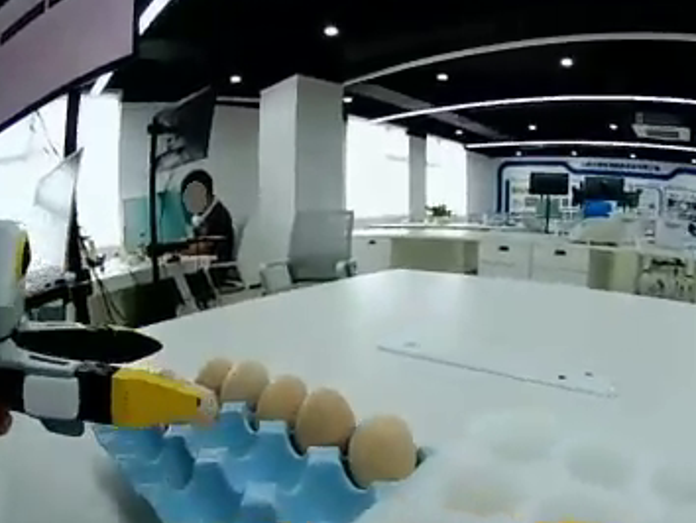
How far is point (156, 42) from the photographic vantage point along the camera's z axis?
3431 millimetres

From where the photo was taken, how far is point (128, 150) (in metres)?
4.42

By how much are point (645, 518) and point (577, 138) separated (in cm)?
692.1

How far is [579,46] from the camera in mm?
3415

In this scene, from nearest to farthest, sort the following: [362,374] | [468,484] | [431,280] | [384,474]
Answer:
[468,484]
[384,474]
[362,374]
[431,280]

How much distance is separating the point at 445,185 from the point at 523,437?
6565mm

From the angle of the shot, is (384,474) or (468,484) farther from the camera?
(384,474)

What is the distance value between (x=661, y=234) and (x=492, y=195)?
4.03 metres

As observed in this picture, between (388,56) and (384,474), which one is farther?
(388,56)

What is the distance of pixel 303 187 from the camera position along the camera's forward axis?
4.61 meters

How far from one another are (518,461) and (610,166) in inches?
272.05

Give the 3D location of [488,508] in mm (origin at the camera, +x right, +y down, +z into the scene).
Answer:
(64, 117, 164)

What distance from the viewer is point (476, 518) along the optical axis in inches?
6.21

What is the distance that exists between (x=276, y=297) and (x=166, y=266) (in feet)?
4.64

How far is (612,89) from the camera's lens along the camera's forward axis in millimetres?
4159

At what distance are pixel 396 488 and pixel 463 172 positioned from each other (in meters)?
6.87

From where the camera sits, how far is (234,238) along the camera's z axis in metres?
2.88

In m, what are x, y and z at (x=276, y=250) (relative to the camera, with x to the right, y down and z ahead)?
(-0.834, -0.140, 4.784)

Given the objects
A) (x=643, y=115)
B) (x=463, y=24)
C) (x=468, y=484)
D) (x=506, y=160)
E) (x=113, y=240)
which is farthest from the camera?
(x=506, y=160)

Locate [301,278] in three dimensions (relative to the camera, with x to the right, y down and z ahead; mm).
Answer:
(-313, 107, 2801)

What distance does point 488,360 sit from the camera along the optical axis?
0.45m

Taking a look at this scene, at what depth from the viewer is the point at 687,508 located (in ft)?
0.41

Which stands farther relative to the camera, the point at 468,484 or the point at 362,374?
the point at 362,374
